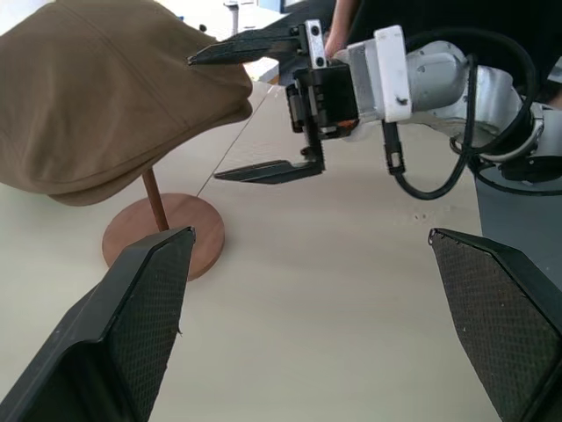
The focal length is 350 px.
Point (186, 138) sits 26 cm from the camera.
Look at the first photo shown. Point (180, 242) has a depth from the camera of 9 cm.
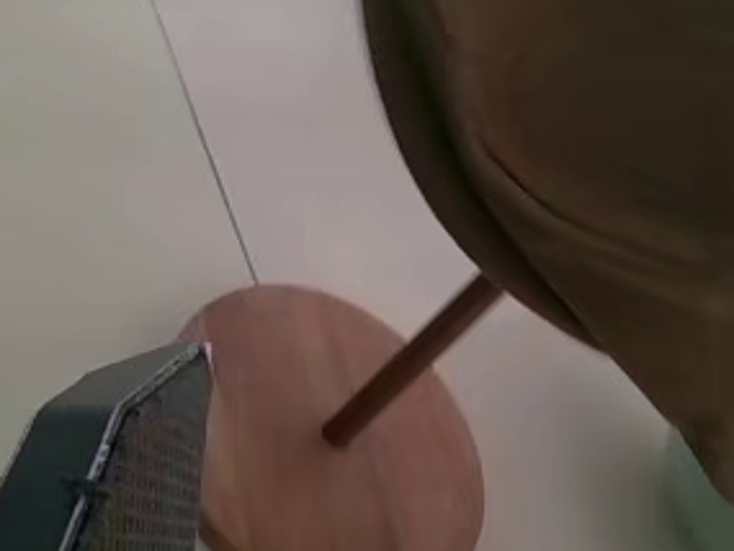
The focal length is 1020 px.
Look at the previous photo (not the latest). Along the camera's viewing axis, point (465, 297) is 9 cm out.
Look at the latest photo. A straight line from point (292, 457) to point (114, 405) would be 31 cm long.
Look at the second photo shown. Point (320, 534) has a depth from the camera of 37 cm.
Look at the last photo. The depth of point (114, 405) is 8 cm.
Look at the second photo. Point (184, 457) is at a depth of 9 cm.
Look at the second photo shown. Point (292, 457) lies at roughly 38 cm from the camera.
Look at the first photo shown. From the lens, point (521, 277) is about 7 cm away.
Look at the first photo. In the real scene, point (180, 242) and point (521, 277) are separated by 8 cm, point to point.
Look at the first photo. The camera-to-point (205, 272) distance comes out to 38 cm.
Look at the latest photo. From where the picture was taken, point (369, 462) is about 40 cm away.
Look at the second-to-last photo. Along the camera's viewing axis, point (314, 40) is 24 cm out.
